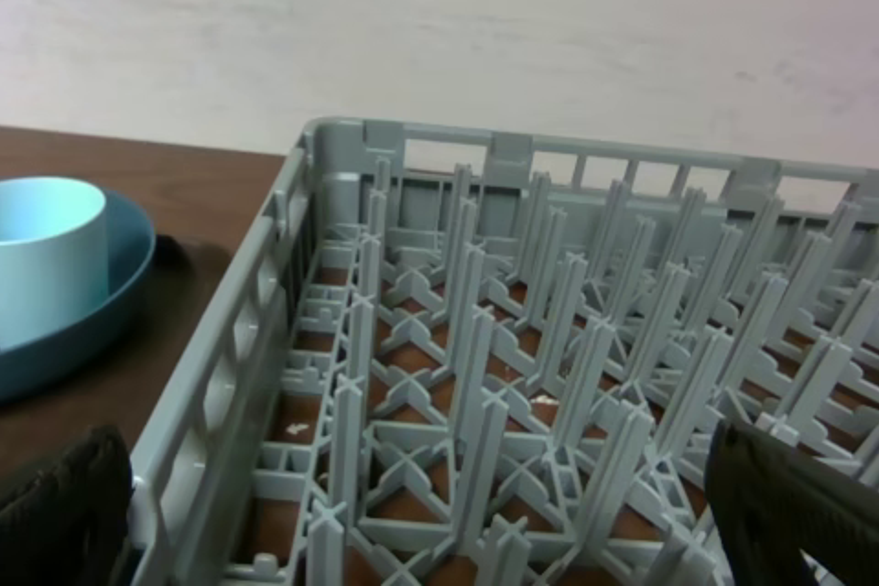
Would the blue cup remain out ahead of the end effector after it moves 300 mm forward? no
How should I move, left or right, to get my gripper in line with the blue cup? left
